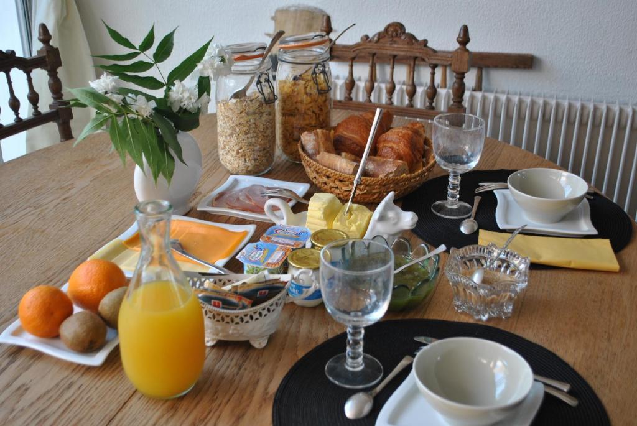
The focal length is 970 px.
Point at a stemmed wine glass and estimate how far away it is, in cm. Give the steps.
Position in the image: (356, 303)
Edges: (353, 387), (357, 239)
Apparent span = √((357 − 353)² + (387 − 239)²) = 148 px
Actual span ≈ 16.9 cm
Depth = focal length × actual span ÷ apparent span = 970 × 16.9 ÷ 148 = 110.8 cm
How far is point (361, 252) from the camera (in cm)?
115.8
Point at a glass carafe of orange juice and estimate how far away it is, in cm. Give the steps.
Position in the image: (160, 314)
Edges: (153, 202), (166, 397)
Apparent span = √((166 − 153)² + (397 − 202)²) = 195 px
Actual span ≈ 21.8 cm
Depth = focal length × actual span ÷ apparent span = 970 × 21.8 ÷ 195 = 108.4 cm
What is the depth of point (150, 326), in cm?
107.6
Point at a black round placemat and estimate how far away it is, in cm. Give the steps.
Position in the image: (486, 212)
Edges: (402, 206), (631, 223)
Apparent span = √((631 − 402)² + (223 − 206)²) = 230 px
Actual span ≈ 36.4 cm
Depth = focal length × actual span ÷ apparent span = 970 × 36.4 ÷ 230 = 153.5 cm
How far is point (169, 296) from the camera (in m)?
1.090
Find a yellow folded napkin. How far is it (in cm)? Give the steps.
Position in the image: (559, 250)
Edges: (478, 237), (616, 260)
Apparent span = √((616 − 478)² + (260 − 237)²) = 140 px
Actual span ≈ 20.4 cm
Depth = focal length × actual span ÷ apparent span = 970 × 20.4 ÷ 140 = 141.3 cm
